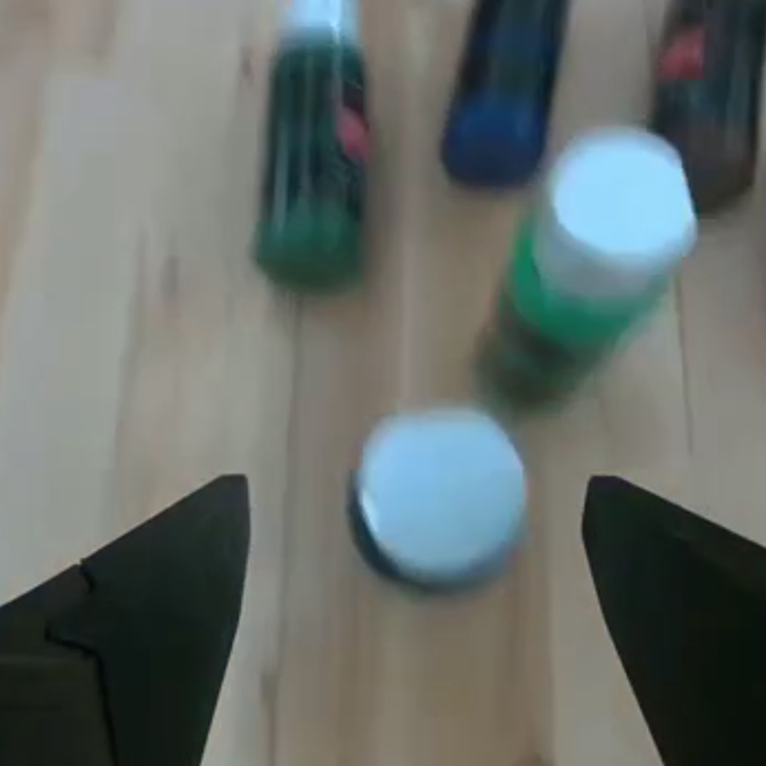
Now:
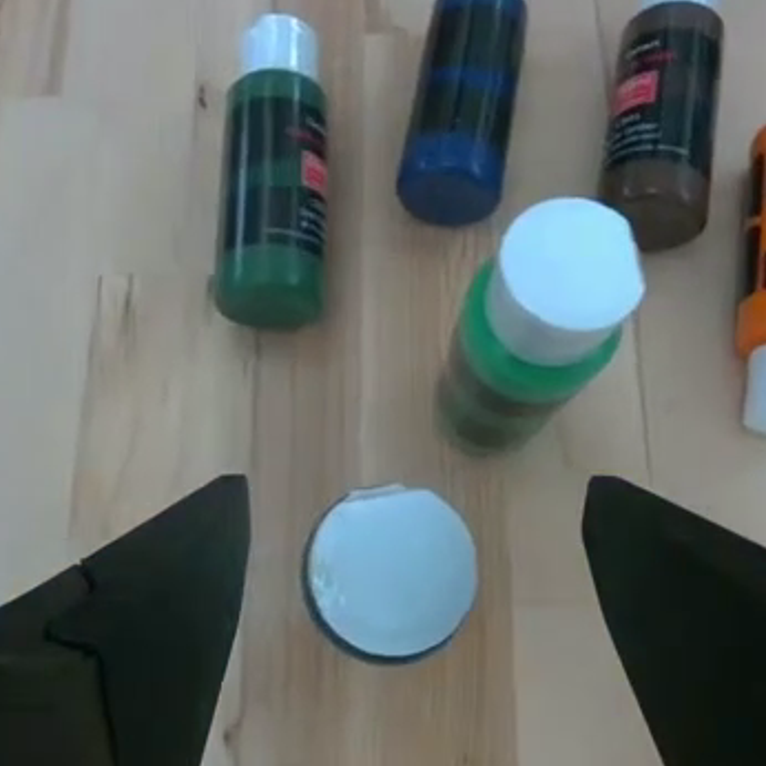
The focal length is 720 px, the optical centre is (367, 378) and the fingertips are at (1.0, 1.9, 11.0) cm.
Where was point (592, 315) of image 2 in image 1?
[643, 251]
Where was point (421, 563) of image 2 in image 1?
[474, 483]
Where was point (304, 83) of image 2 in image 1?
[347, 47]
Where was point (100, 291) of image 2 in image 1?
[145, 251]
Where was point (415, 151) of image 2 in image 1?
[459, 114]
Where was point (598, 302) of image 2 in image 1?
[652, 233]
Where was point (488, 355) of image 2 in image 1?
[535, 300]
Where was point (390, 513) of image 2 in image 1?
[441, 436]
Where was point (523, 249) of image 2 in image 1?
[575, 184]
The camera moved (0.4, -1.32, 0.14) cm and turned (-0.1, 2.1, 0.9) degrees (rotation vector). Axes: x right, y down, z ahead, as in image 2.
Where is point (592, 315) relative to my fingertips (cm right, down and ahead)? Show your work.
In image 1: (643, 251)
Lens distortion: small
Without the rotation = (643, 251) rotated by (0.1, -2.1, -0.9) degrees = (611, 247)
Disparity in y = 247 − 315 = -68 px
Pixels from centre = 247 − 378 = -131 px
Depth = (focal length × move down − pixels from centre × move ahead) ÷ disparity = (720 × (-1.32) − (-131) × 0.14) ÷ (-68) = (-950.4 − (-18.34)) ÷ (-68) = -932.06 ÷ (-68) = 13.7 cm
Right of the camera = (x − centre x) × depth ÷ focal length = (592 − 367) × 13.7 ÷ 720 = 4.3 cm
Down from the camera = (y − centre y) × depth ÷ focal length = (315 − 378) × 13.7 ÷ 720 = -1.2 cm
From the fingertips = (right, down, depth) − fingertips = (4.3, -1.2, 13.7) − (1.0, 1.9, 11.0) = (3.3, -3.1, 2.7) cm
Is that point where the fingertips would close? no
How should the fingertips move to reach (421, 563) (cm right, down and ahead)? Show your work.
In image 1: (474, 483)
Lens distortion: small
Without the rotation = (474, 483) rotated by (0.1, -2.1, -0.9) degrees = (449, 480)
Disparity in y = 480 − 563 = -83 px
Pixels from centre = 480 − 378 = 102 px
Depth = (focal length × move down − pixels from centre × move ahead) ÷ disparity = (720 × (-1.32) − 102 × 0.14) ÷ (-83) = (-950.4 − 14.28) ÷ (-83) = -964.68 ÷ (-83) = 11.6 cm
Right of the camera = (x − centre x) × depth ÷ focal length = (421 − 367) × 11.6 ÷ 720 = 0.9 cm
Down from the camera = (y − centre y) × depth ÷ focal length = (563 − 378) × 11.6 ÷ 720 = 3.0 cm
From the fingertips = (right, down, depth) − fingertips = (0.9, 3.0, 11.6) − (1.0, 1.9, 11.0) = (-0.1, 1.1, 0.6) cm
Is that point where the fingertips would close? maybe
